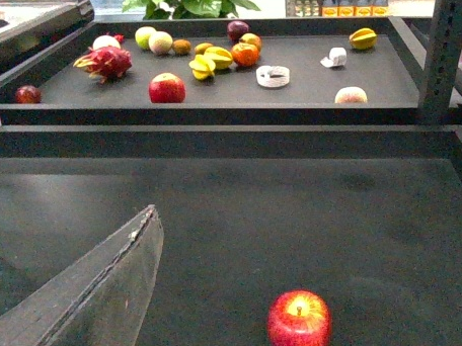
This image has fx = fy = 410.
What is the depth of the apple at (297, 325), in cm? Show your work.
True size: about 7.3 cm
Endpoints: (267, 325), (330, 325)
Apparent size = 330 - 267 = 63 px
Depth = focal length * true size / apparent size = 410 * 7.3 / 63 = 47.5 cm
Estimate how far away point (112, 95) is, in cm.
112.1
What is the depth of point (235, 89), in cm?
114.6
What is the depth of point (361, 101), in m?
1.001
